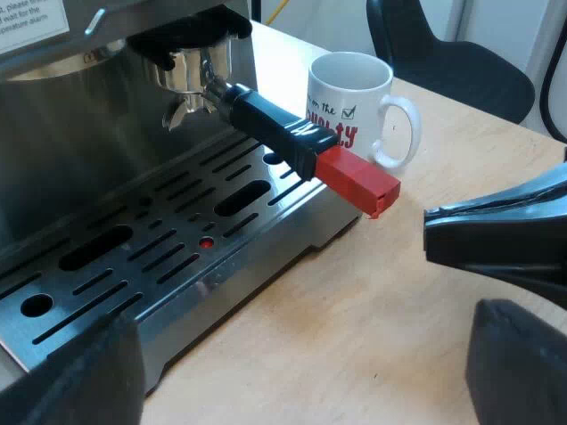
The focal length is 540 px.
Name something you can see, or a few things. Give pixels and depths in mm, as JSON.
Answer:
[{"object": "drip tray", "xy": [229, 278], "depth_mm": 376}, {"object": "holder", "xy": [267, 119], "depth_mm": 329}, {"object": "counter", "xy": [372, 320], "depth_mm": 413}, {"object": "mug", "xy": [351, 102], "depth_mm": 498}, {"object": "espresso machine", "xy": [69, 134], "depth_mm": 374}]

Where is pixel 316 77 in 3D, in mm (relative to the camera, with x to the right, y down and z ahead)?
(30, -125, 506)

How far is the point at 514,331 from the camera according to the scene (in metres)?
0.098

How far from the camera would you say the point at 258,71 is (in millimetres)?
709

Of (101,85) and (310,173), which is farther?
(101,85)

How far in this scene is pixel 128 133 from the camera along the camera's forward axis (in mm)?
413

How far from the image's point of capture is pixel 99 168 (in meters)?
0.406

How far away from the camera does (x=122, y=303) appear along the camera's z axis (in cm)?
34.7

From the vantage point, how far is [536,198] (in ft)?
0.799

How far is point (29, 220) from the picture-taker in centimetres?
38.1

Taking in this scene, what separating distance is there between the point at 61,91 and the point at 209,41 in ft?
0.335

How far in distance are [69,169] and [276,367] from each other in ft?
0.663

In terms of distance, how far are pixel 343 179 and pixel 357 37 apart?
1356 millimetres

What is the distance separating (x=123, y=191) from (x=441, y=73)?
845 mm

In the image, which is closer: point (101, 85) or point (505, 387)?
point (505, 387)

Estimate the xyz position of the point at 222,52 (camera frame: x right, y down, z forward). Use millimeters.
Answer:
(-39, -104, 354)

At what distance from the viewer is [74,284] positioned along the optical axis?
0.357 meters

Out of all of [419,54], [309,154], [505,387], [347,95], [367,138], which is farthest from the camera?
[419,54]
